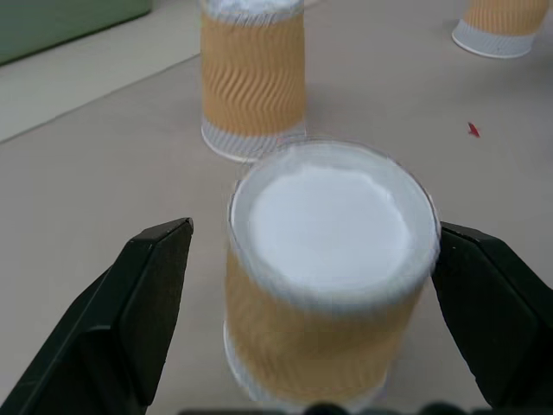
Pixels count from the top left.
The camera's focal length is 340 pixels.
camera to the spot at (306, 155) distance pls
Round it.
Somewhere near 10 cm.
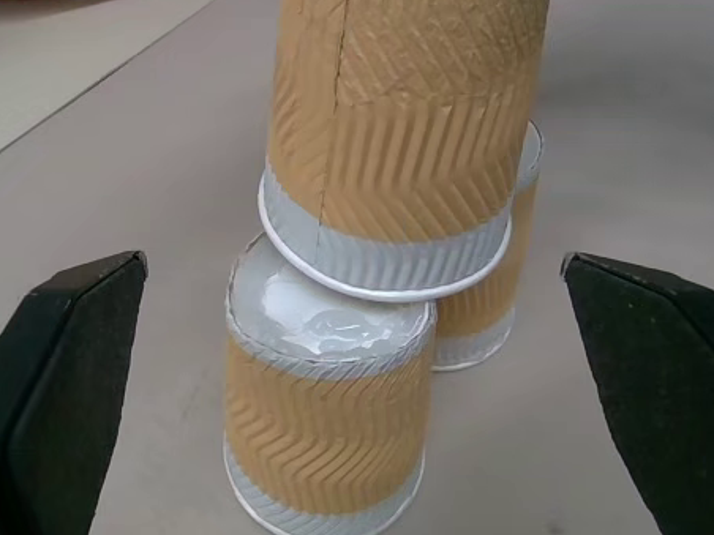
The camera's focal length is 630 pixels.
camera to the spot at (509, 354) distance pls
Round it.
Somewhere near 25 cm.
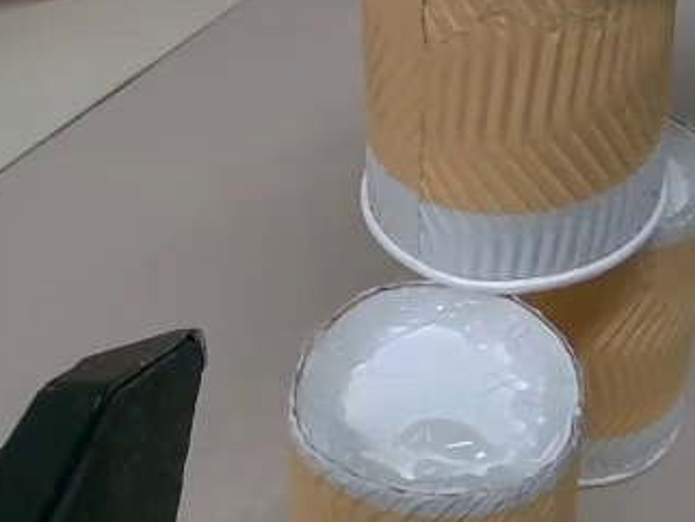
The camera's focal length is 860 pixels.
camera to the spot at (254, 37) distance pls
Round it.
Somewhere near 41 cm.
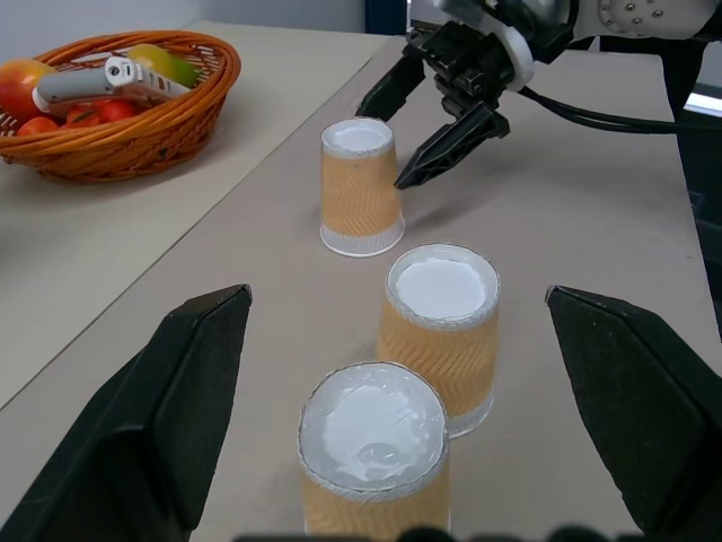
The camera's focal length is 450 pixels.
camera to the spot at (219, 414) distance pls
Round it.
Somewhere near 8 cm.
